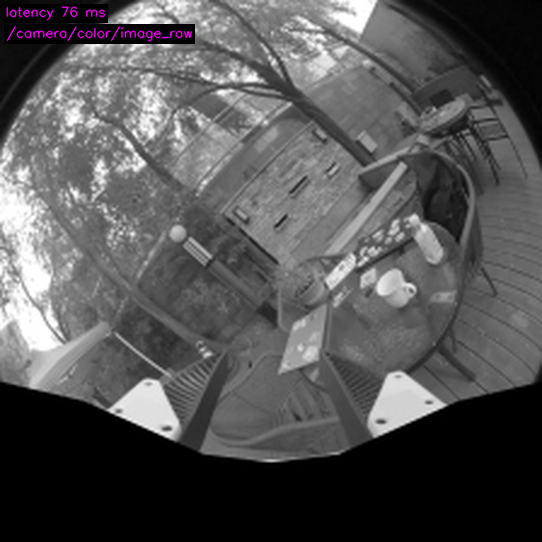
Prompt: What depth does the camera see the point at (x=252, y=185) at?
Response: Roughly 3.66 m.

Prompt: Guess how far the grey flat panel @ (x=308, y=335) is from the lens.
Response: Depth: 0.87 m.

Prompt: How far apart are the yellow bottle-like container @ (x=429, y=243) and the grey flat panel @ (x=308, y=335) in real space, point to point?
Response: roughly 0.61 m

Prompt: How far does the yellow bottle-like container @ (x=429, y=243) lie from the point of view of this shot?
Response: Around 0.51 m.

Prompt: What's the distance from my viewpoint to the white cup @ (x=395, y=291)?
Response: 0.52 m.

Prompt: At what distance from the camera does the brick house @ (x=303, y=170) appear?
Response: 3.66 m, roughly.

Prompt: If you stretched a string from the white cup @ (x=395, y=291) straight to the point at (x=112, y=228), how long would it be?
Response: I'd say 4.07 m.

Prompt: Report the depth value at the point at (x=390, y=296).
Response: The point at (x=390, y=296) sits about 0.53 m away.

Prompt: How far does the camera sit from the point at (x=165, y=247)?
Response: Depth: 3.21 m.

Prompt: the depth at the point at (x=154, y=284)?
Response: 3.33 m, roughly.

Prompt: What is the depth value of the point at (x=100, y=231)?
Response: About 2.85 m from the camera.

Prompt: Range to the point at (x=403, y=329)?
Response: The depth is 0.51 m.

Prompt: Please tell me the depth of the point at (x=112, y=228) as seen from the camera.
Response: Close to 2.91 m.

